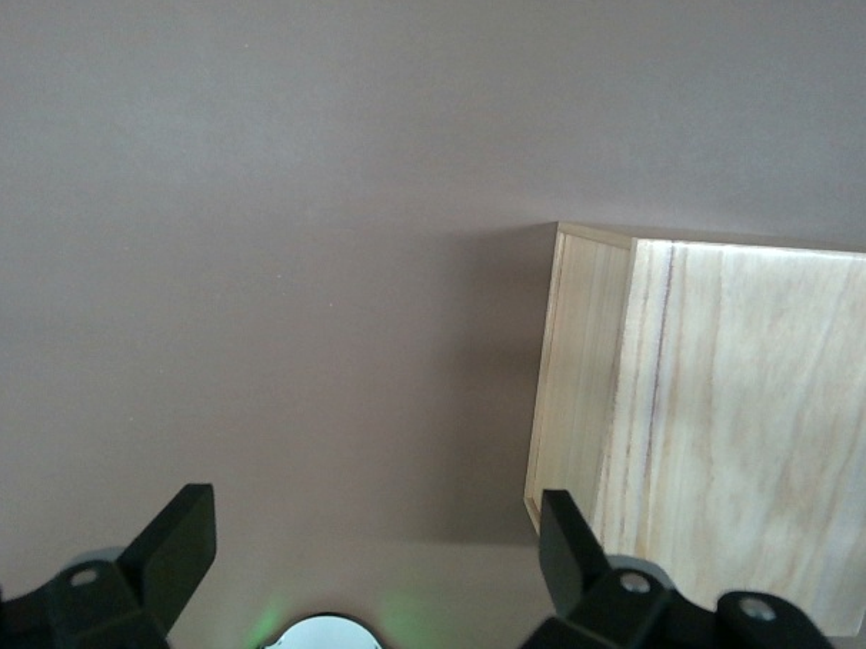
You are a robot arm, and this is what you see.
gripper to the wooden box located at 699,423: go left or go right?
Easy: right.

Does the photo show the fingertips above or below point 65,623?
The fingertips appear above point 65,623 in the photo.

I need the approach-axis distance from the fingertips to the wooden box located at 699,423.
Close to 27.8 centimetres.

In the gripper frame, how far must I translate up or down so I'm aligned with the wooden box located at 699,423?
It's 5.3 centimetres down in the gripper's frame.

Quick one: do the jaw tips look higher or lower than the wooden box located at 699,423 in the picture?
In the picture, the jaw tips appear lower than the wooden box located at 699,423.

